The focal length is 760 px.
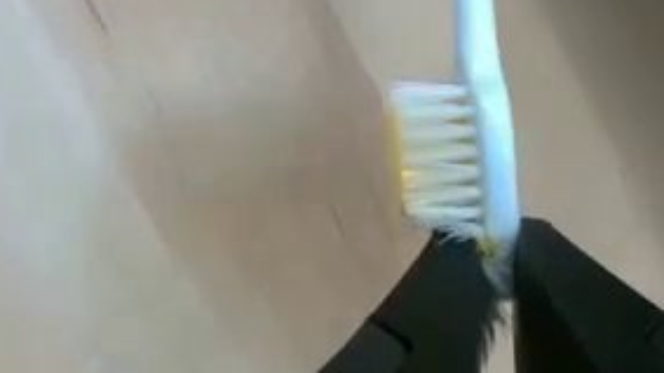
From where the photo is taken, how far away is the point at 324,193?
0.461ft

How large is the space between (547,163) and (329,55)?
0.044 m

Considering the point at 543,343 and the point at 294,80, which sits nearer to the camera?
the point at 543,343

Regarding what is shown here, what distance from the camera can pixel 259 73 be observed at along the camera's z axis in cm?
13.8

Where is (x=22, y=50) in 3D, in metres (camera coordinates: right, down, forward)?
(-0.053, -0.024, 0.140)

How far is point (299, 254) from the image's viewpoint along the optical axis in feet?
0.469

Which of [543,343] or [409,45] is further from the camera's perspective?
[409,45]

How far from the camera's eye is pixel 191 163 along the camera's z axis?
14.1cm

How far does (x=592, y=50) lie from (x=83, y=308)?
104mm

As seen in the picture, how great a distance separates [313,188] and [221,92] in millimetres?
24

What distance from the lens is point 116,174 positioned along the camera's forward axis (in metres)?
0.143

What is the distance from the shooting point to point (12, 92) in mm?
141

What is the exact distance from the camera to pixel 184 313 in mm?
146

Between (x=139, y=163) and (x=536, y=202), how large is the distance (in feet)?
0.236

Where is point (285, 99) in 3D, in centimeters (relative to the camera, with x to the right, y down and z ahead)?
(-0.8, -1.6, 13.8)

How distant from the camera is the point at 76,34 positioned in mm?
139

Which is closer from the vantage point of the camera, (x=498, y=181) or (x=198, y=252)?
(x=498, y=181)

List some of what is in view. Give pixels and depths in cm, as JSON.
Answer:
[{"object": "bristles", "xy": [439, 163], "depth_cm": 10.8}]
